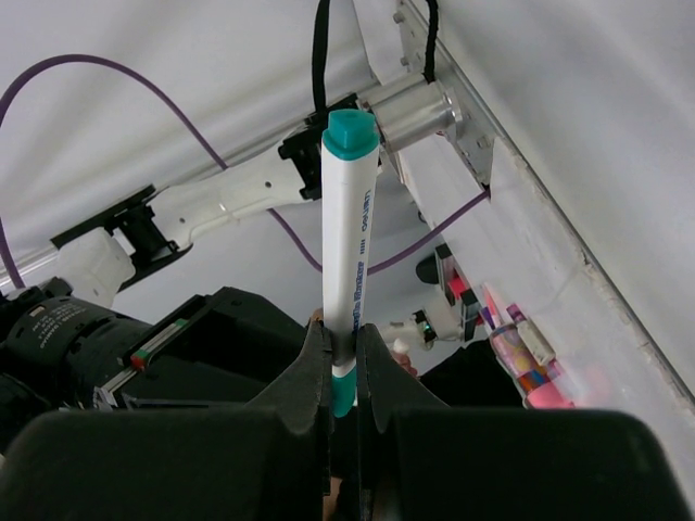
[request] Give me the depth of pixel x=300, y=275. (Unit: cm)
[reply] Approx. 126.1cm.
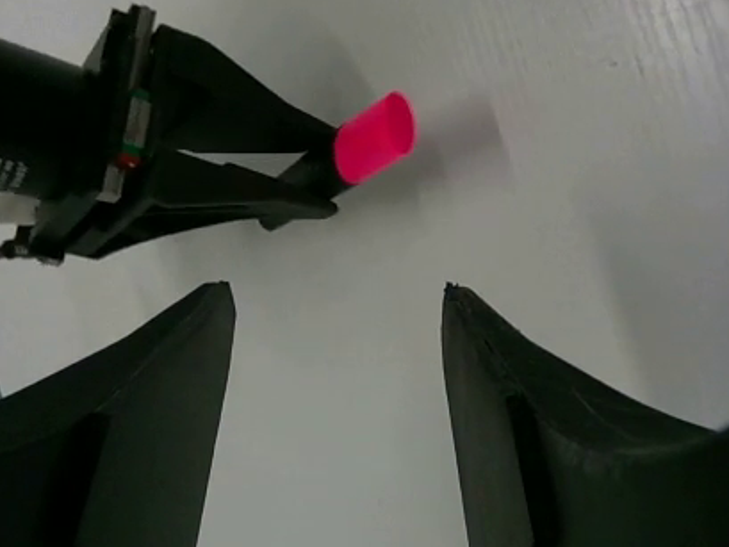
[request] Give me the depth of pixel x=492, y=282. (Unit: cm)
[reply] Approx. 32.6cm.
